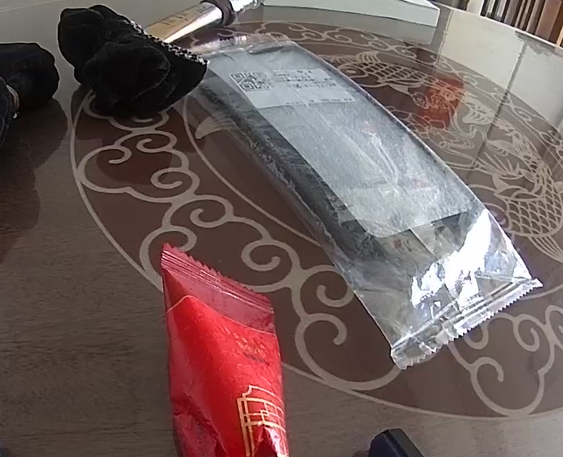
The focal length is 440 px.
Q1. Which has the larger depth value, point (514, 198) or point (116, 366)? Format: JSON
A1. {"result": "point (514, 198)"}

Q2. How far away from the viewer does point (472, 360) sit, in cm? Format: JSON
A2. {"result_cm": 14.4}

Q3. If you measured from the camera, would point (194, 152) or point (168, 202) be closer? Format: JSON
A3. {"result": "point (168, 202)"}

